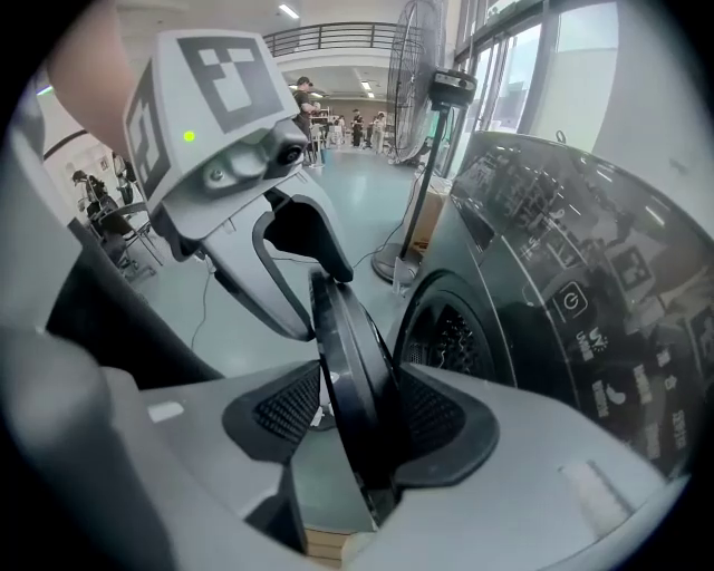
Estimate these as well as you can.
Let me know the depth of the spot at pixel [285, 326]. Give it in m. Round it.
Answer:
It's 0.11 meters away.
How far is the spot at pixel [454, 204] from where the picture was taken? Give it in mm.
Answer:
Roughly 250 millimeters.
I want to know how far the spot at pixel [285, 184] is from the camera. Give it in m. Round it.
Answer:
I'd say 0.12 meters.
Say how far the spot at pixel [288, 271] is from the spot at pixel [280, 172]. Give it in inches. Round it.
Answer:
Roughly 42 inches in a straight line.
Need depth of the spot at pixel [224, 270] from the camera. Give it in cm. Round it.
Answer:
Around 9 centimeters.
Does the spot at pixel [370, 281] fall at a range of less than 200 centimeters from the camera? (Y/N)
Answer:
Y
